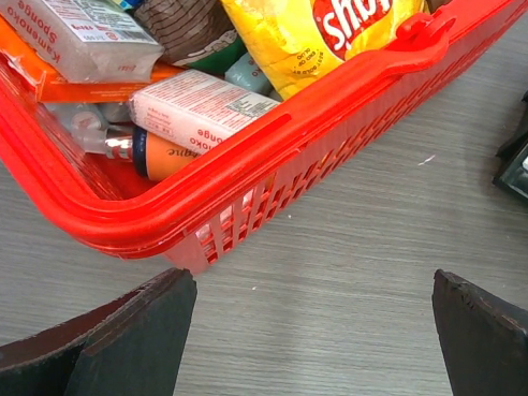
[request] If you had to nudge the white pack at pixel x=63, y=18 out of the gripper's reach, which direction, right or left, in the camera frame would you nudge it?
[reply] Left.
[request] Sweeping right in the camera image, does the gripper travel toward or away from the white pack at pixel x=63, y=18?
[reply] Away from.
